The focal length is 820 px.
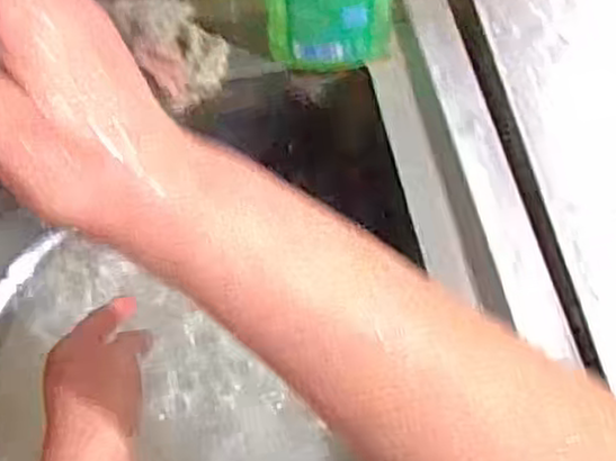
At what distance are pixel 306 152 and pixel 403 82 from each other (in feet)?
0.390

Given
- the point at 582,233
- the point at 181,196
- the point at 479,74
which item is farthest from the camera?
the point at 479,74

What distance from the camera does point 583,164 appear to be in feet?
1.912

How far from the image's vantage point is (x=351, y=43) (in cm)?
60.9

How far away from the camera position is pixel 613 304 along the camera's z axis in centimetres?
54.3

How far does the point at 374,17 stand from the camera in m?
0.599

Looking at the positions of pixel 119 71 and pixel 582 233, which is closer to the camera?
pixel 119 71

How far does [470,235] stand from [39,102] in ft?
1.237

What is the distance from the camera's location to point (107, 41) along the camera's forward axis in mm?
271

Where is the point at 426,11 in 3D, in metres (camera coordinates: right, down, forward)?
(0.094, -0.175, 0.645)

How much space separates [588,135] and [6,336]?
485mm

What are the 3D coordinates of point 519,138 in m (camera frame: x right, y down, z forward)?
(0.151, -0.067, 0.593)

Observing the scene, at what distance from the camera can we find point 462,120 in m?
0.602

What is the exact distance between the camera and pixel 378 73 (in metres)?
0.627

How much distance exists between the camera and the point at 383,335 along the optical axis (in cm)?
27.7

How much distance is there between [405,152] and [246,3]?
17.7cm

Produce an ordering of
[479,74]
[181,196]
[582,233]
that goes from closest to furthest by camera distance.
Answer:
[181,196] → [582,233] → [479,74]

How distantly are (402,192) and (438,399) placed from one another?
33.1 cm

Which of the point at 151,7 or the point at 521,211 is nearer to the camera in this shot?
the point at 521,211

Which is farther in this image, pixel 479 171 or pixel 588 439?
pixel 479 171

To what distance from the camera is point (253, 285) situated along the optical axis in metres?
0.275

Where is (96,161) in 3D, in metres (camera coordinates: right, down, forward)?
(-0.068, -0.022, 0.258)

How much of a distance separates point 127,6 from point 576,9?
0.358 meters
